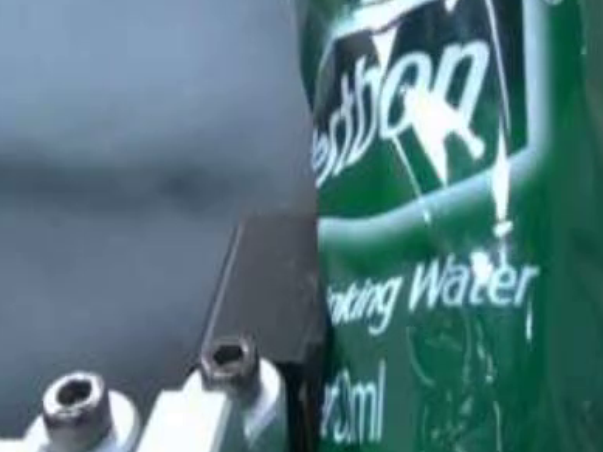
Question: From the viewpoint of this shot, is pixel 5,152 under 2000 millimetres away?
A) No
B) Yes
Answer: B)

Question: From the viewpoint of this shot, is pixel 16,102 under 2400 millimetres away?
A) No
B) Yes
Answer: B)

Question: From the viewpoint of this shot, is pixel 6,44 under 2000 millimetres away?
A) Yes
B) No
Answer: A)

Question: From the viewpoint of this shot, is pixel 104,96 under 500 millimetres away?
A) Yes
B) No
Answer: B)

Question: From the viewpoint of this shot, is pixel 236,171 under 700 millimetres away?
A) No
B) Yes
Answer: A)

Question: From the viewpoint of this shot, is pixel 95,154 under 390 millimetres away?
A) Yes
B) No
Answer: B)

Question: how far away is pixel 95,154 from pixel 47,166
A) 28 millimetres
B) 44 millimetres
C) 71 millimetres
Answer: C)

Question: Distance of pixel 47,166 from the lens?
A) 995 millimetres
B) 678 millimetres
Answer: A)

